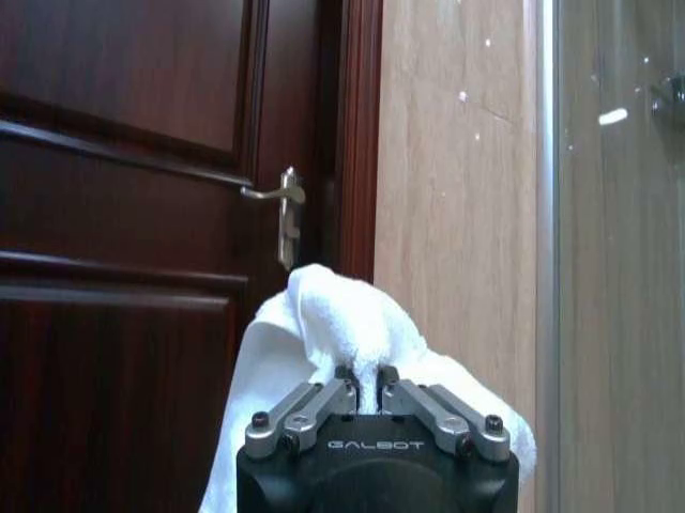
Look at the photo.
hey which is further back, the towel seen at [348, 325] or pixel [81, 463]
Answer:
pixel [81, 463]
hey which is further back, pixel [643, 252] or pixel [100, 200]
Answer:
pixel [643, 252]
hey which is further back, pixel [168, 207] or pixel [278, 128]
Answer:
pixel [278, 128]
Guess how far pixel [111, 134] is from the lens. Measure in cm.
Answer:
56.3cm
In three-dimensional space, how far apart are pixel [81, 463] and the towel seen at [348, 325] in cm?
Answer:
55.8cm
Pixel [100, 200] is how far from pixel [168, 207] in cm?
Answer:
9.9cm
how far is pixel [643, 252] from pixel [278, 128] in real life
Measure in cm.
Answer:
124.5cm
